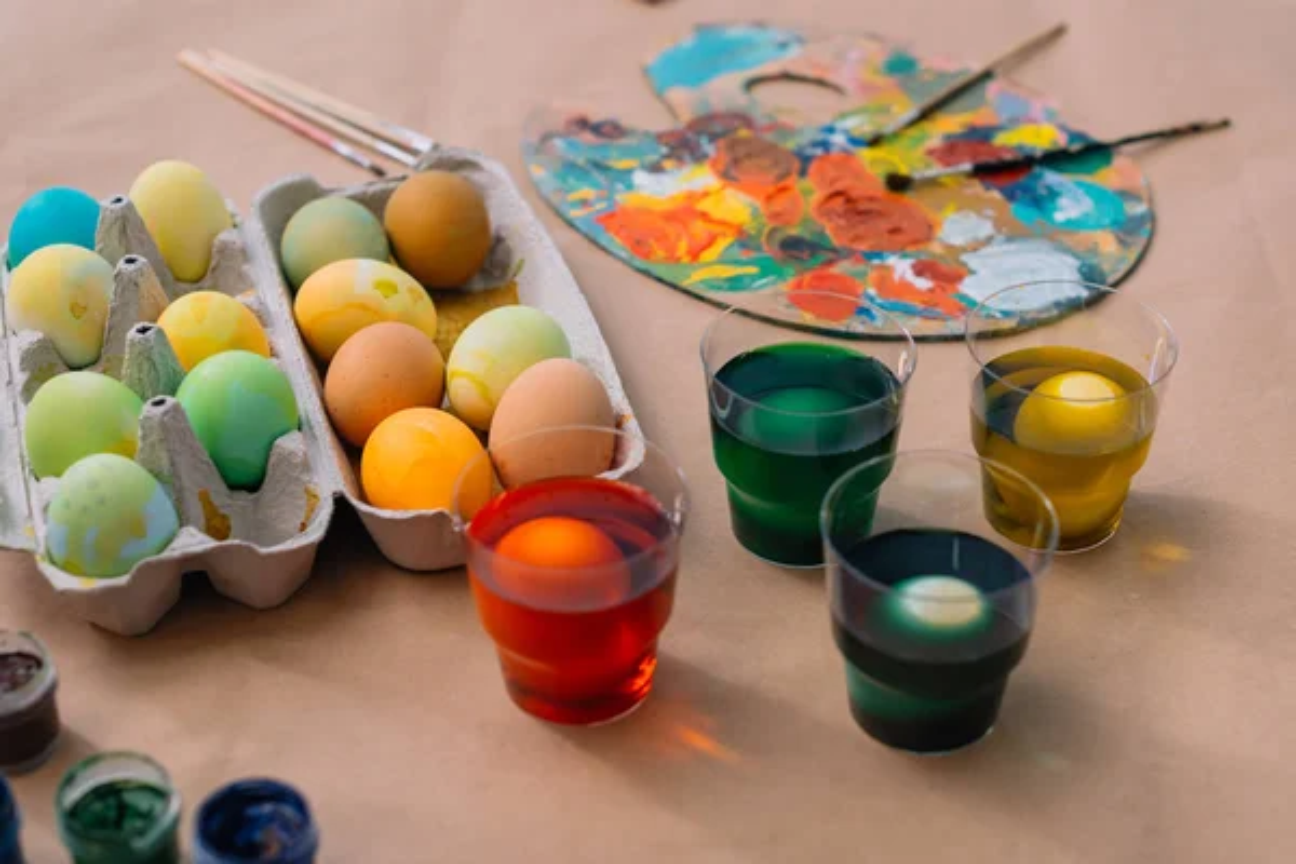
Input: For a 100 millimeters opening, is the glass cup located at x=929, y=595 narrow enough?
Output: yes
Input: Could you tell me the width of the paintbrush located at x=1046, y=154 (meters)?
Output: My estimate is 0.006 meters.
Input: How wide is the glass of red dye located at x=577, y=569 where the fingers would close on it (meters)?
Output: About 0.072 meters across.
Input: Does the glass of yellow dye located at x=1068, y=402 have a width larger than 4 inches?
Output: no
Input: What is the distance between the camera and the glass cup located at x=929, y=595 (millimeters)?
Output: Close to 768 millimeters.
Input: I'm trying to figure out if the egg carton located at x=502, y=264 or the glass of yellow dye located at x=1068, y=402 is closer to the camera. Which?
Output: The glass of yellow dye is closer to the camera.
